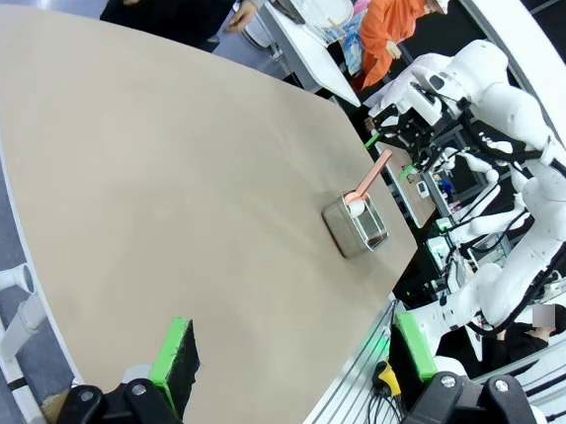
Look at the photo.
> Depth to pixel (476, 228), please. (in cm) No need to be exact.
From the lens, pixel (476, 228) is about 198 cm away.
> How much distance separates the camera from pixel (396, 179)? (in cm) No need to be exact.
The distance between the lens and pixel (396, 179) is 213 cm.
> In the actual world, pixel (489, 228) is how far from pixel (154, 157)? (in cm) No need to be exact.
Measured in 3D, the distance from pixel (489, 228) to pixel (154, 157) is 212 cm.
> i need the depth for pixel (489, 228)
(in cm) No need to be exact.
Relative to the camera, pixel (489, 228) sits at a depth of 196 cm.
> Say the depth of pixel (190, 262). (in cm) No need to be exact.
The z-distance from the camera to pixel (190, 262) is 36 cm.
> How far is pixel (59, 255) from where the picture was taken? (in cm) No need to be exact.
From the look of it, pixel (59, 255) is 25 cm from the camera.
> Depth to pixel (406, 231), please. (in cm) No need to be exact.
From the viewpoint of this photo, pixel (406, 231) is 119 cm away.
